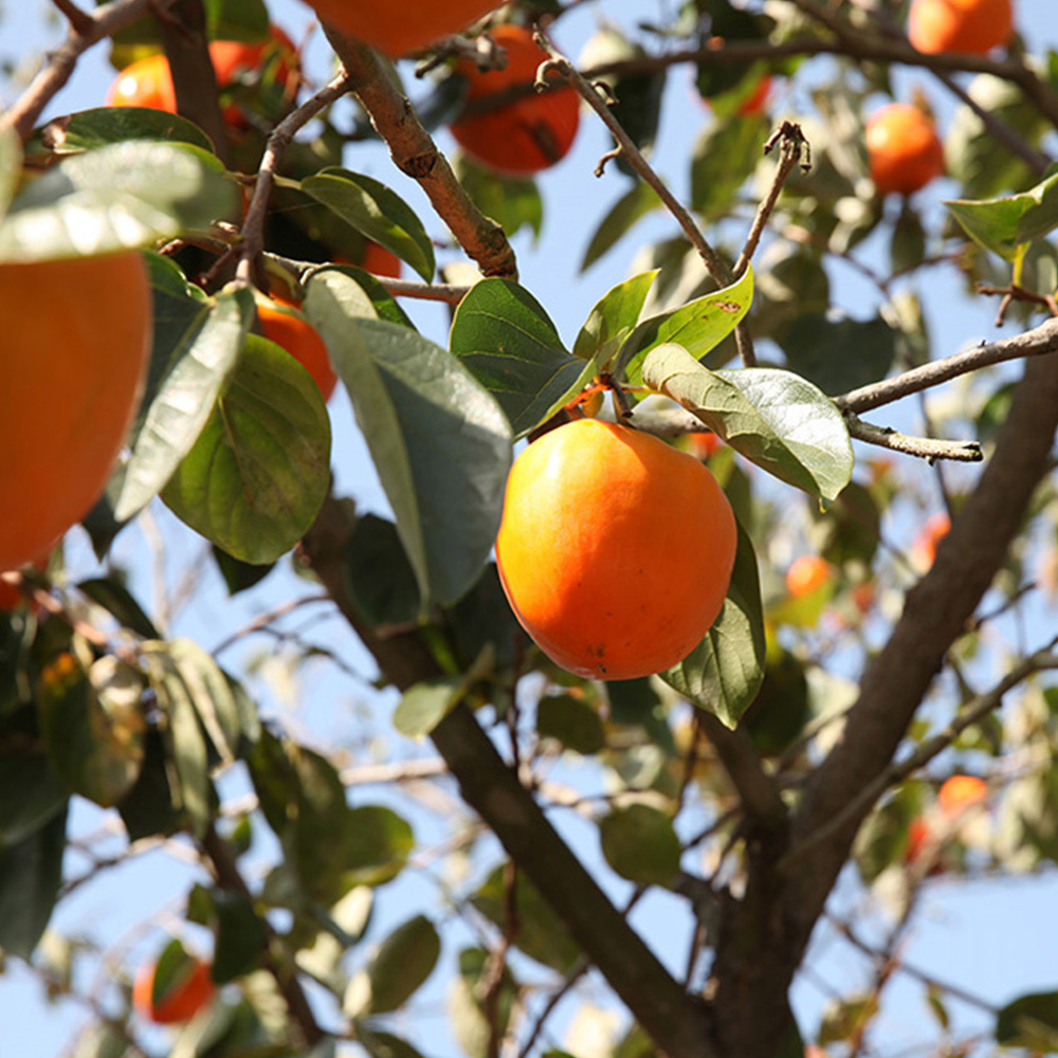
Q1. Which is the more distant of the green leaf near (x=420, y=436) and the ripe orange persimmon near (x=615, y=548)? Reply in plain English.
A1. Looking at the green leaf near (x=420, y=436) and the ripe orange persimmon near (x=615, y=548), the one further back is the ripe orange persimmon.

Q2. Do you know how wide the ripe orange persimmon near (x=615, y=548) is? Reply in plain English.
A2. To fit around the ripe orange persimmon near (x=615, y=548), the fingers should spread 7.2 cm.

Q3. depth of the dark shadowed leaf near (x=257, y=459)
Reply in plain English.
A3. Looking through the camera, the dark shadowed leaf near (x=257, y=459) is about 61.0 cm away.

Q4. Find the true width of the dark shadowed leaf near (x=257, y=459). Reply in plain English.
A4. A grasp on the dark shadowed leaf near (x=257, y=459) requires a jaw opening of about 4.2 cm.

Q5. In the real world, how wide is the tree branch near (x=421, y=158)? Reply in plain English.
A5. The estimated width of the tree branch near (x=421, y=158) is 1.3 cm.

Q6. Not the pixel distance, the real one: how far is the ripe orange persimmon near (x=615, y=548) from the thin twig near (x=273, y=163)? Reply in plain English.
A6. The straight-line distance between the ripe orange persimmon near (x=615, y=548) and the thin twig near (x=273, y=163) is 15.4 cm.

